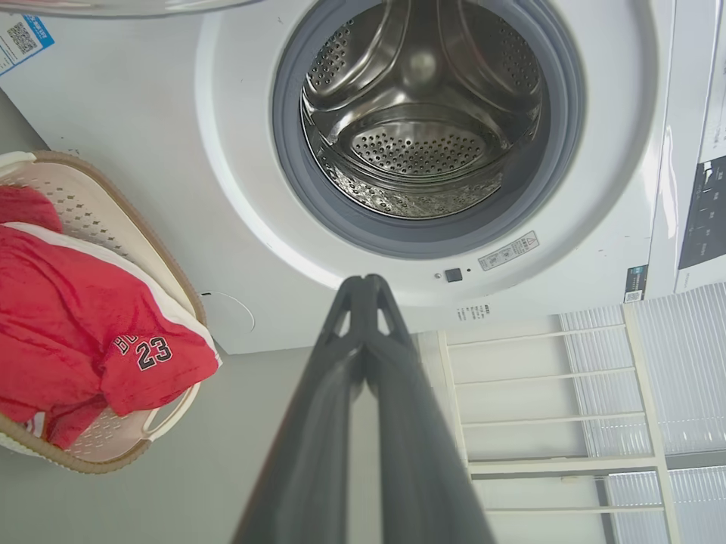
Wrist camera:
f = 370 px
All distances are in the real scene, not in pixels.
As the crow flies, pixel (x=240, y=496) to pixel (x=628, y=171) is 32.6 inches.
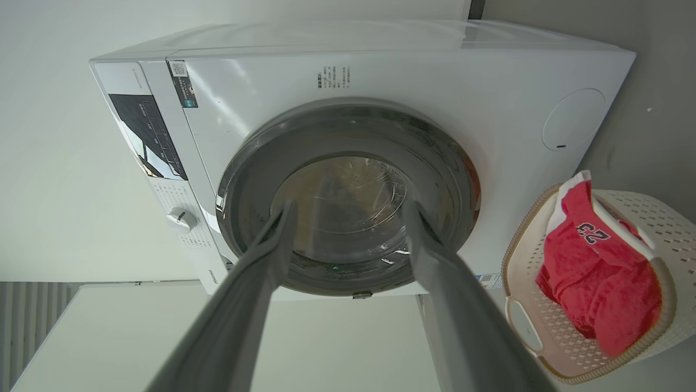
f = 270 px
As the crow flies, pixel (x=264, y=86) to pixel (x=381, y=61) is 6.6 inches.
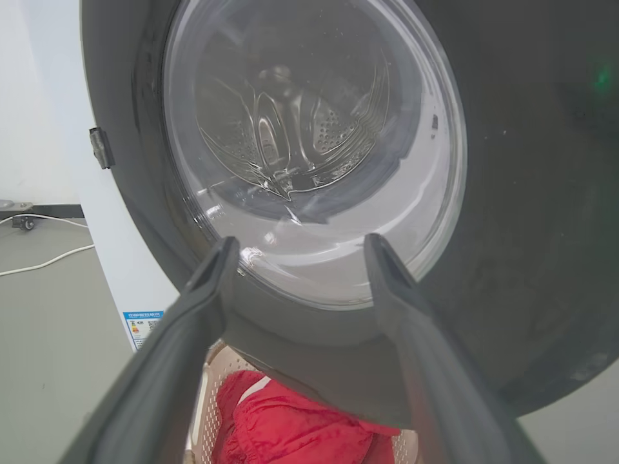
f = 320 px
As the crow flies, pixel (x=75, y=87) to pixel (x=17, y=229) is 37.4 inches.
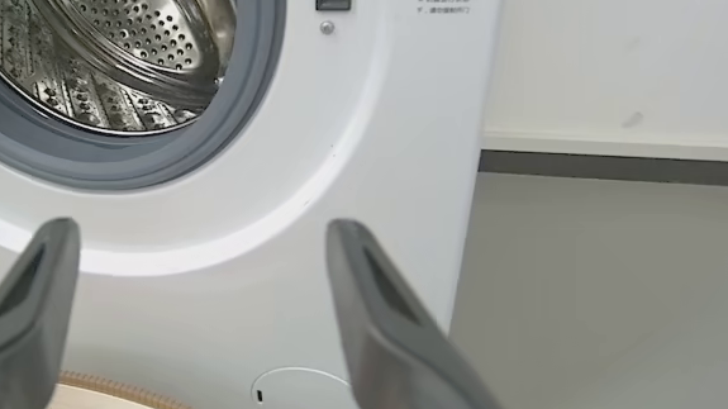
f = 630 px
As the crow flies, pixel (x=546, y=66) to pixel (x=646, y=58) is 5.1 inches.
